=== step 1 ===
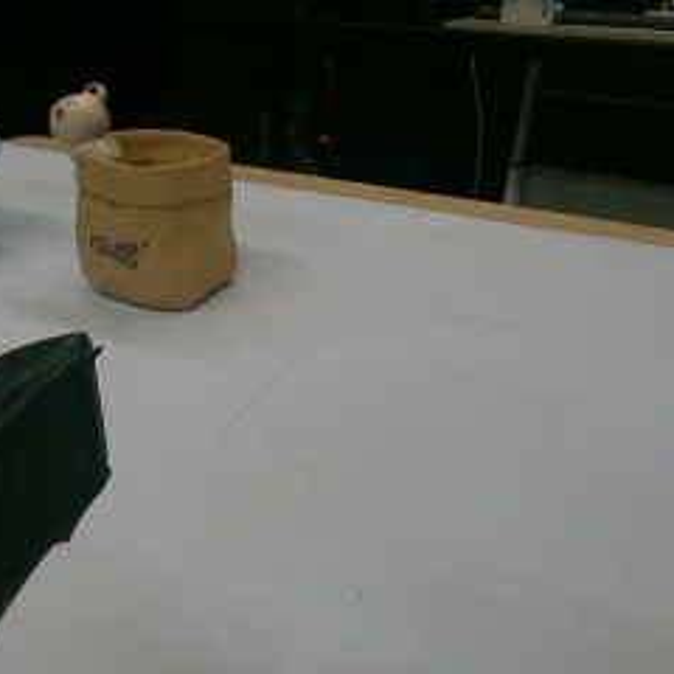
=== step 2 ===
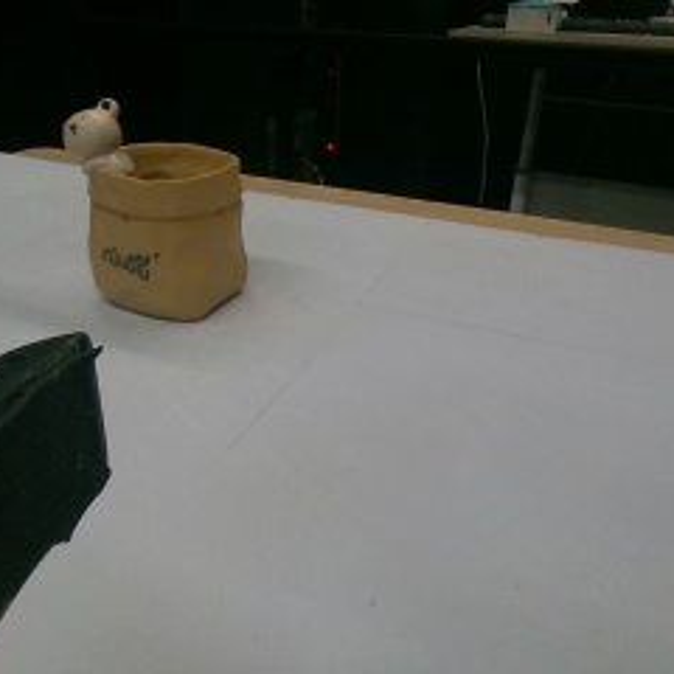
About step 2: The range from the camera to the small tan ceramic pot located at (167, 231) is 296 mm.
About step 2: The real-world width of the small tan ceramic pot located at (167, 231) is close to 78 mm.
